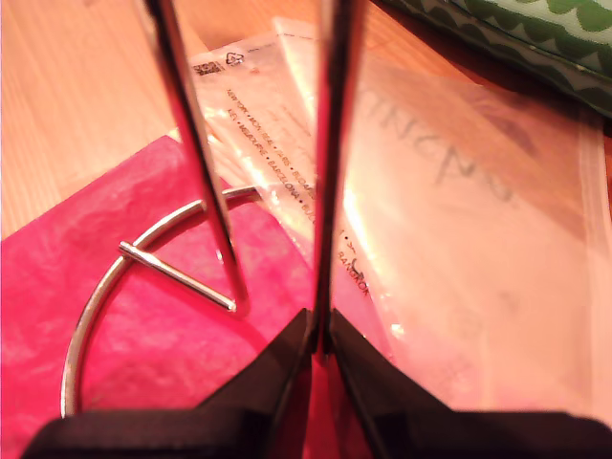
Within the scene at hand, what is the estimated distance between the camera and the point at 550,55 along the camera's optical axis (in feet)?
0.636

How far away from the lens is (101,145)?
0.635 feet

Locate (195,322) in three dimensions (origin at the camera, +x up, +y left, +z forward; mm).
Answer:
(-31, 40, 148)

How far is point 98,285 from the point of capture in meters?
0.153

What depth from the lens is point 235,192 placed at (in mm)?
180

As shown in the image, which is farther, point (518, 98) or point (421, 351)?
point (518, 98)

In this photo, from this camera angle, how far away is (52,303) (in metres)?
0.150

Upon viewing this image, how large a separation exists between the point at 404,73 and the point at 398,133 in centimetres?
4.6

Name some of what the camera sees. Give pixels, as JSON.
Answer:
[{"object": "clear plastic packet", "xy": [449, 220]}, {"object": "stand", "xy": [330, 163]}]

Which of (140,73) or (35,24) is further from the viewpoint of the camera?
(35,24)

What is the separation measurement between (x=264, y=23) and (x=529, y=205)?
6.87 inches

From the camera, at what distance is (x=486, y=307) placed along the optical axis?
0.506ft

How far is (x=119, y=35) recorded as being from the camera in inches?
9.44

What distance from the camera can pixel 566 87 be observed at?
7.93 inches

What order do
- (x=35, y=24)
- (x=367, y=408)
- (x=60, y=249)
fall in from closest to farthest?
(x=367, y=408) < (x=60, y=249) < (x=35, y=24)

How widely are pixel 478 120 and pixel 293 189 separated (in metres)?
0.098

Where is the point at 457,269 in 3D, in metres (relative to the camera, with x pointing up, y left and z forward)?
(-0.014, -0.054, 0.162)

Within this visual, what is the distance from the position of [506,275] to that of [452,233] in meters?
0.025
